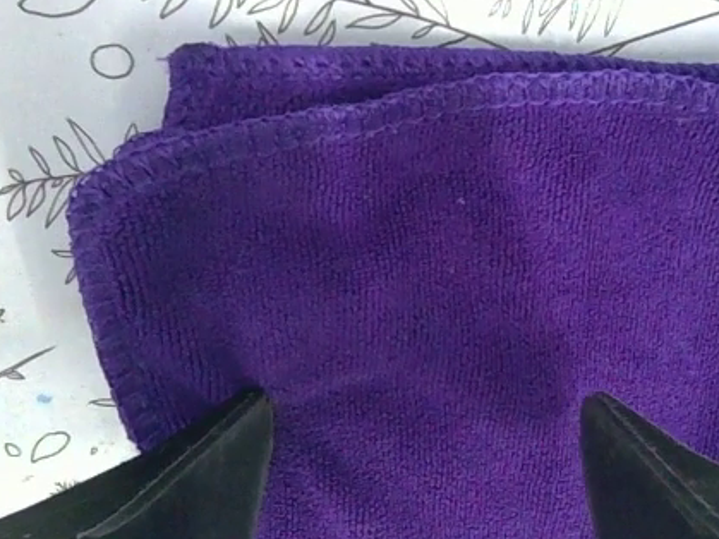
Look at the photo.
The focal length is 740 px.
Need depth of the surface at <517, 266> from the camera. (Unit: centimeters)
15.0 centimeters, roughly.
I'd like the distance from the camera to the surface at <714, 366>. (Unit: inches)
Depth: 6.6 inches.
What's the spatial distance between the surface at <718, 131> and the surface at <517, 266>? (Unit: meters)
About 0.047 meters, straight-line.
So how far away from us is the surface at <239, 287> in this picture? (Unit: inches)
Depth: 5.5 inches.
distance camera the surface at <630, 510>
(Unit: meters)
About 0.109 meters from the camera.
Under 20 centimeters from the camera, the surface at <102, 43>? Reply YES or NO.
YES
